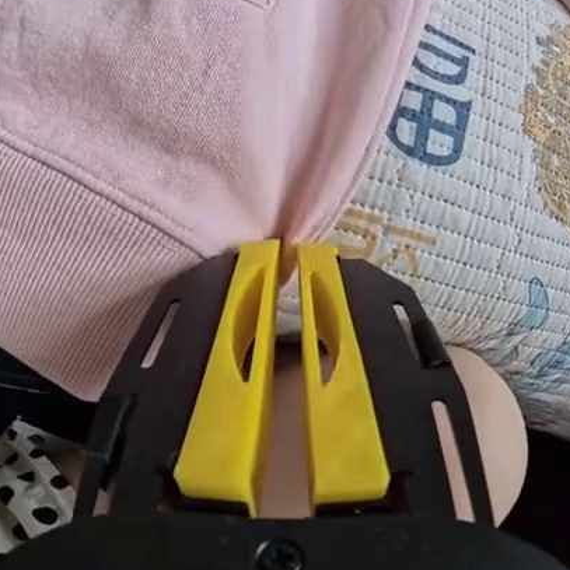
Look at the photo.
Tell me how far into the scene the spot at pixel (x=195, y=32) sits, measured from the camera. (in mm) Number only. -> 157
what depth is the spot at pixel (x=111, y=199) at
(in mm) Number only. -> 153
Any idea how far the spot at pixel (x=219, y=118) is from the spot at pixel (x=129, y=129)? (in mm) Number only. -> 41
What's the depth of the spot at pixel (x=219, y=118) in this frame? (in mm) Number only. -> 167
